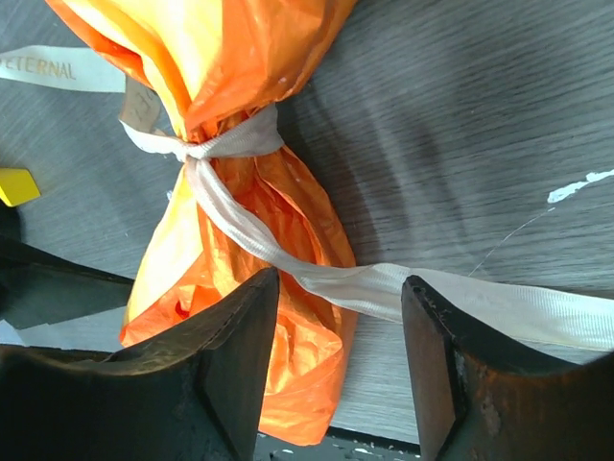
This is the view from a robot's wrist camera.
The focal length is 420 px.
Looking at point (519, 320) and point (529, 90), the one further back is point (519, 320).
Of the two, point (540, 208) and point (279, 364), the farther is point (279, 364).
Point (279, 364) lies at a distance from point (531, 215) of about 12.2 cm.
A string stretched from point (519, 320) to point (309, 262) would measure 9.3 cm.
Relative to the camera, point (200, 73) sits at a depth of 12.6 cm.
